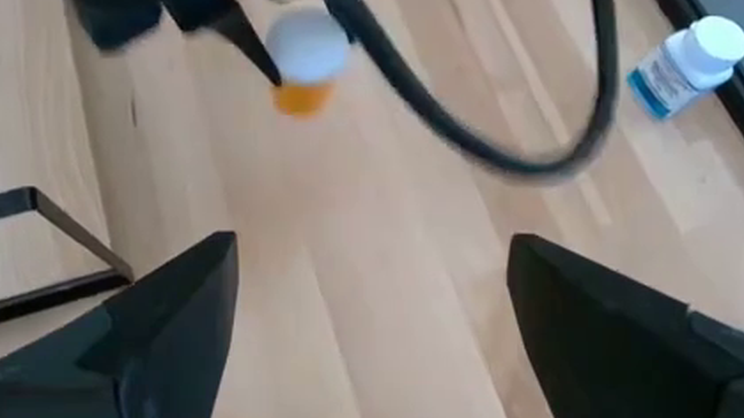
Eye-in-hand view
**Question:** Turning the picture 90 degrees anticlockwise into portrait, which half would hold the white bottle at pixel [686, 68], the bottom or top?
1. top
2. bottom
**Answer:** 1

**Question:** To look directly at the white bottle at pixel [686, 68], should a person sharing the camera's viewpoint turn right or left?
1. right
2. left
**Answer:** 1

